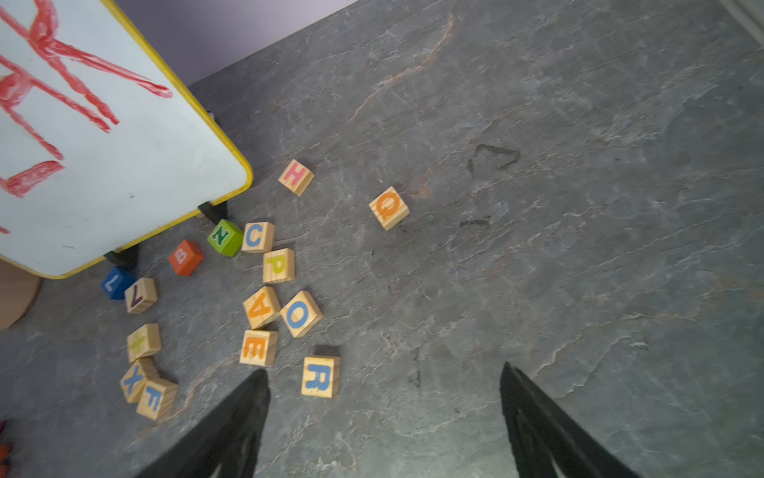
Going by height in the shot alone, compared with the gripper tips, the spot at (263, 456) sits lower.
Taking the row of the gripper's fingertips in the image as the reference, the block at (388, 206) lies above it.
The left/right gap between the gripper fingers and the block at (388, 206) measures 3 mm right.
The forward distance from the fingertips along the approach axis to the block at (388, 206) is 188 mm.
